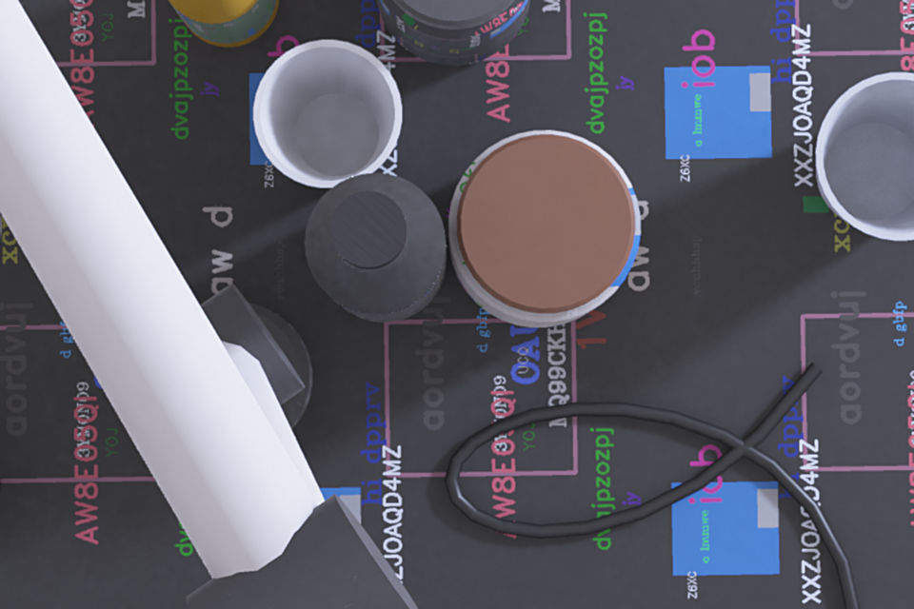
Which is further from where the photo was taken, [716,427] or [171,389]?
[716,427]

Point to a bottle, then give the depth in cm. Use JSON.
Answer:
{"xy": [377, 246], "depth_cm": 107.8}

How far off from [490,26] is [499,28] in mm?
12

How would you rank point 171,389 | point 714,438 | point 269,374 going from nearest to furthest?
point 171,389 < point 269,374 < point 714,438

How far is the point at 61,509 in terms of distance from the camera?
4.280 ft

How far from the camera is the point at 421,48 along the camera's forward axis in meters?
1.267

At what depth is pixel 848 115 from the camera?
1.272 m

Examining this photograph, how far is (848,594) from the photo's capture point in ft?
4.254

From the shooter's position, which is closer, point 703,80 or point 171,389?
point 171,389

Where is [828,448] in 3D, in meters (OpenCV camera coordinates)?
(0.177, 0.069, 1.306)

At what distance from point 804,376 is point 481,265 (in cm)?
19.6

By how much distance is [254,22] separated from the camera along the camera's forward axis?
1269 millimetres

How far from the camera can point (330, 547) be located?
2.837ft

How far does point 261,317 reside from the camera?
4.176 feet

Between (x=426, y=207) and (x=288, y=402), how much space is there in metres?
0.155

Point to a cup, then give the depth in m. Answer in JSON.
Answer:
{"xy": [327, 112], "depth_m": 1.307}

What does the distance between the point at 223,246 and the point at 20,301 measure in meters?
0.100

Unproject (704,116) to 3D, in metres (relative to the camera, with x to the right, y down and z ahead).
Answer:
(0.118, -0.090, 1.311)

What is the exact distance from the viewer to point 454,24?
3.904 ft
